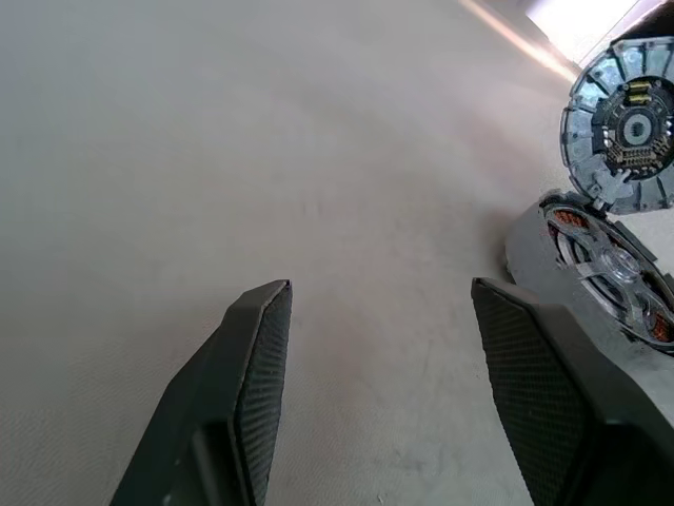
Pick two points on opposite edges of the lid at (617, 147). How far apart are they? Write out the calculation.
Physical size ≈ 8.0 cm
Edges: (617, 41), (617, 213)
Apparent size = 213 - 41 = 172 px
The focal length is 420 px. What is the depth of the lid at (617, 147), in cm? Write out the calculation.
Distance = focal length · physical size / apparent size = 420 · 8.0 / 172 = 19.5 cm
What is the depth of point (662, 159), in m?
0.191
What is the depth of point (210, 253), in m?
0.131
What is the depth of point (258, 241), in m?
0.143
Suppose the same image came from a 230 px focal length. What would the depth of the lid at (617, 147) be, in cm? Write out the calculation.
Distance = focal length · physical size / apparent size = 230 · 8.0 / 172 = 10.7 cm
